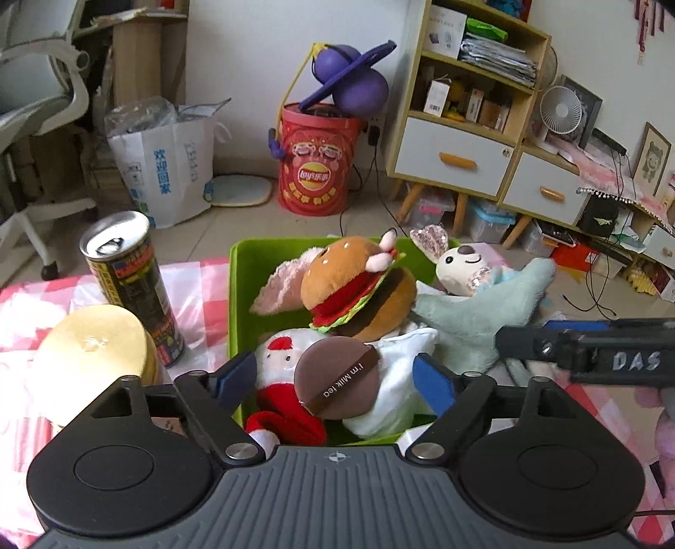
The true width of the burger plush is 0.077m.
